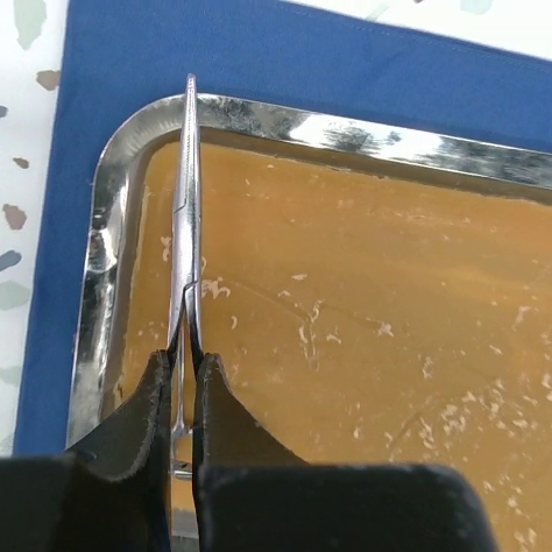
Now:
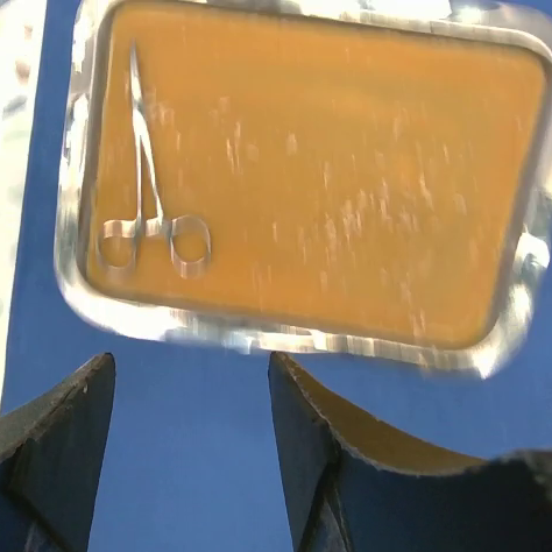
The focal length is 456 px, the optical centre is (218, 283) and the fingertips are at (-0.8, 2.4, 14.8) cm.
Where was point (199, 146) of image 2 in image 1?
[262, 334]
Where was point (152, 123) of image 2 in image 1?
[201, 300]
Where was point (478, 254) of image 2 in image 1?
out of view
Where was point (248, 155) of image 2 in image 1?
[327, 346]
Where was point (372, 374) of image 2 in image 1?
out of view
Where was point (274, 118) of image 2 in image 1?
[364, 302]
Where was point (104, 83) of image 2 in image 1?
[134, 243]
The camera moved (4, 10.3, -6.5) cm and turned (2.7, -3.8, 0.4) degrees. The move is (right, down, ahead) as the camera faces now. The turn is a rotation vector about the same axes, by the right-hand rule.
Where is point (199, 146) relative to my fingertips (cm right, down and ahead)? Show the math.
Match in image 1: (262, 334)
Lens distortion: small
Corrected for the turn = (262, 334) rotated by (-2.7, 3.8, -0.4) degrees = (294, 356)
Parallax in y = 356 - 146 = 210 px
Pixels from centre = 356 - 283 = 73 px
Depth = (focal length * move down - pixels from centre * move ahead) / parallax = (456 * 10.3 - 73 * (-6.5)) / 210 = (4696.8 - (-474.5)) / 210 = 5171.3 / 210 = 24.6 cm
Right of the camera = (x - centre x) * depth / focal length = (199 - 218) * 24.6 / 456 = -1.0 cm
Down from the camera = (y - centre y) * depth / focal length = (146 - 283) * 24.6 / 456 = -7.4 cm
From the fingertips = (right, down, depth) - fingertips = (-1.0, -7.4, 24.6) - (-0.8, 2.4, 14.8) = (-0.2, -9.8, 9.8) cm
If I closed now, would that point be between the fingertips? no
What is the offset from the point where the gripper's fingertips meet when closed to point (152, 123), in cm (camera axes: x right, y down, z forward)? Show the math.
Match in image 1: (201, 300)
Lens distortion: small
Corrected for the turn = (201, 300) rotated by (-2.7, 3.8, -0.4) degrees = (231, 322)
Parallax in y = 322 - 123 = 199 px
Pixels from centre = 322 - 283 = 39 px
Depth = (focal length * move down - pixels from centre * move ahead) / parallax = (456 * 10.3 - 39 * (-6.5)) / 199 = (4696.8 - (-253.5)) / 199 = 4950.3 / 199 = 24.9 cm
Right of the camera = (x - centre x) * depth / focal length = (152 - 218) * 24.9 / 456 = -3.6 cm
Down from the camera = (y - centre y) * depth / focal length = (123 - 283) * 24.9 / 456 = -8.7 cm
From the fingertips = (right, down, depth) - fingertips = (-3.6, -8.7, 24.9) - (-0.8, 2.4, 14.8) = (-2.8, -11.1, 10.1) cm
If I closed now, would that point be between the fingertips? no
